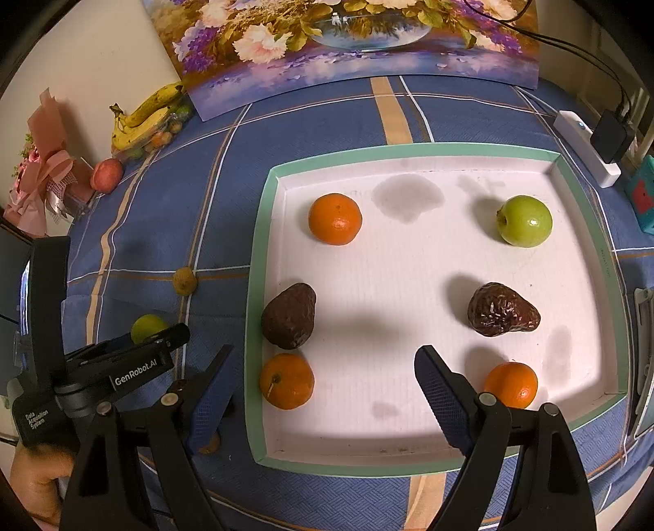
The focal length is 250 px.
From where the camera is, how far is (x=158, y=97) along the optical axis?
0.917ft

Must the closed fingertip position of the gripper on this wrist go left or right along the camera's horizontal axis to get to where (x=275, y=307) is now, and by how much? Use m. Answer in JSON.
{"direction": "left", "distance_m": 0.033}

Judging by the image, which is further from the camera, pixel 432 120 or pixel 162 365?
pixel 432 120

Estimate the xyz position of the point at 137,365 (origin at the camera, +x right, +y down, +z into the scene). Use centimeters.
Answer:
(-10.8, 4.9, 10.8)

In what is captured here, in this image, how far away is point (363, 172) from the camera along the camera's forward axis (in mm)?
203

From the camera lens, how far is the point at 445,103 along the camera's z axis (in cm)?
22.0

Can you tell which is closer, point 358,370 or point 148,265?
point 358,370

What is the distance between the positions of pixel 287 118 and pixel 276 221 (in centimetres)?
16.8

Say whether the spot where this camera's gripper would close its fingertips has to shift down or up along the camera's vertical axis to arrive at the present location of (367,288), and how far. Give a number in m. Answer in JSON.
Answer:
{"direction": "up", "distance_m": 0.031}

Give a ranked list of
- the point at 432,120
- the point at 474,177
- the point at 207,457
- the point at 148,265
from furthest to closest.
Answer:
the point at 148,265 → the point at 432,120 → the point at 474,177 → the point at 207,457

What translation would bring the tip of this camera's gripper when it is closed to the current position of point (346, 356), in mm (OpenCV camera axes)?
(13, 14, 32)

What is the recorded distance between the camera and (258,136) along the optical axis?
0.267 meters

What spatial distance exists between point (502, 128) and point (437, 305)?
23.2cm

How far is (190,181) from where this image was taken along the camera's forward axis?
0.893 ft

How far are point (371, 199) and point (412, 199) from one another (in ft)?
0.111

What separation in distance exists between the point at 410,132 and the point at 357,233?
13.4cm

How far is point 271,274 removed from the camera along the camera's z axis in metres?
0.189

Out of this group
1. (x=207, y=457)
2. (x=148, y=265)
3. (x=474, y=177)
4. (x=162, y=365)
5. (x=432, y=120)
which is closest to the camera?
(x=162, y=365)

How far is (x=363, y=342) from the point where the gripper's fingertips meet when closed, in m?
0.041

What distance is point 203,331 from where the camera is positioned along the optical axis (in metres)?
0.197

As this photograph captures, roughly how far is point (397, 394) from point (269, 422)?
89 millimetres

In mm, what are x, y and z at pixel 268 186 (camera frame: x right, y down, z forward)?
(-48, -79, 196)

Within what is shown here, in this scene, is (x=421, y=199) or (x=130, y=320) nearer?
(x=421, y=199)

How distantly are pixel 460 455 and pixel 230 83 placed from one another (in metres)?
0.509

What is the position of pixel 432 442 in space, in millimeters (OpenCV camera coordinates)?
(70, 106, 128)

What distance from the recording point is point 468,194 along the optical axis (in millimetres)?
179

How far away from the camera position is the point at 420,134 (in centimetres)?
20.5
